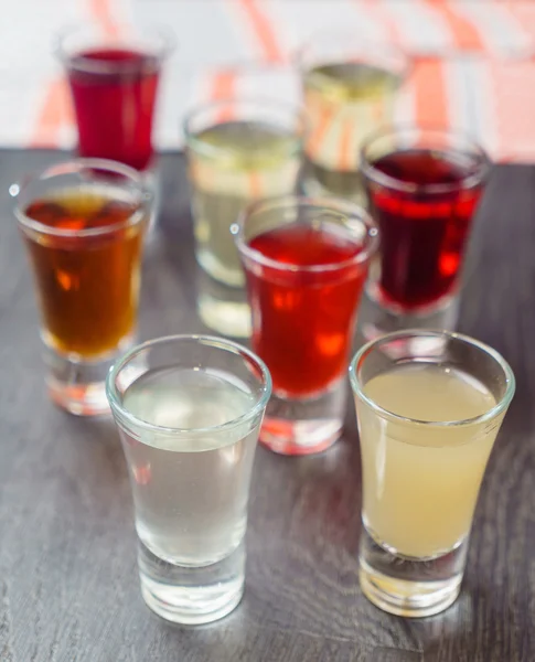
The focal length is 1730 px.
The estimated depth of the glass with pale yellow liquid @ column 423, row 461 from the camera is 464 millimetres.
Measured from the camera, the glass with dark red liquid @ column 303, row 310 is 529 millimetres away.
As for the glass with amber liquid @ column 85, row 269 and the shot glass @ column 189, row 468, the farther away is the glass with amber liquid.
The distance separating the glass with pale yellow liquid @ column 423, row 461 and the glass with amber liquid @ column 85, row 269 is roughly 135 millimetres.
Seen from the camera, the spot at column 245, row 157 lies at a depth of 597 millimetres.
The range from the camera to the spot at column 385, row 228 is 581 millimetres.
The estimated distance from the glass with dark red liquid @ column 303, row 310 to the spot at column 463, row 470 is 87 millimetres.
